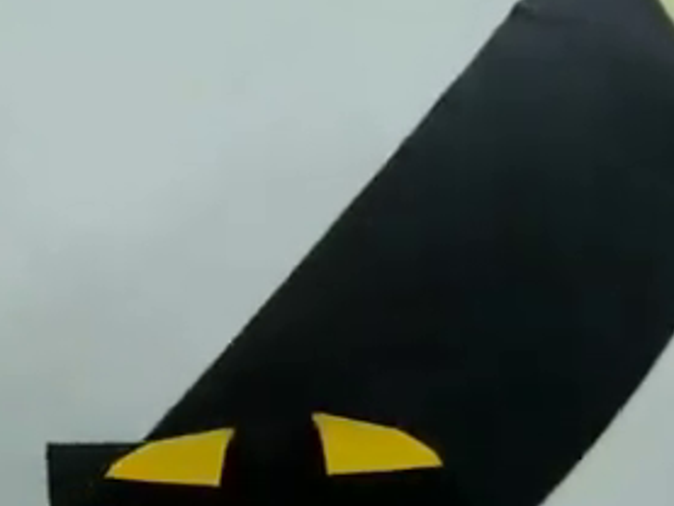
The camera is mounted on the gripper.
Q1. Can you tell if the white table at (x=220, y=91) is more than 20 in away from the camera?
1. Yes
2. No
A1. 2

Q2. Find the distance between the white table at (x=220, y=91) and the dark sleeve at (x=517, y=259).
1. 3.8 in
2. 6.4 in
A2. 2

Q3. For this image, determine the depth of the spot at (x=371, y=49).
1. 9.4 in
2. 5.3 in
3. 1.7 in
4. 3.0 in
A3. 1

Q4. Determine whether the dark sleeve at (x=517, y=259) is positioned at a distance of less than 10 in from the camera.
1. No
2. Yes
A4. 2

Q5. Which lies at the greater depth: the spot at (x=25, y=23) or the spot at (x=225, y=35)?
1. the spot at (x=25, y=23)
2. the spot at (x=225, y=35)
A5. 1

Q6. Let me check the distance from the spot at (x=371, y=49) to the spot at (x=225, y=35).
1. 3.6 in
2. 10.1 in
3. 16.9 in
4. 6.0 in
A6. 1

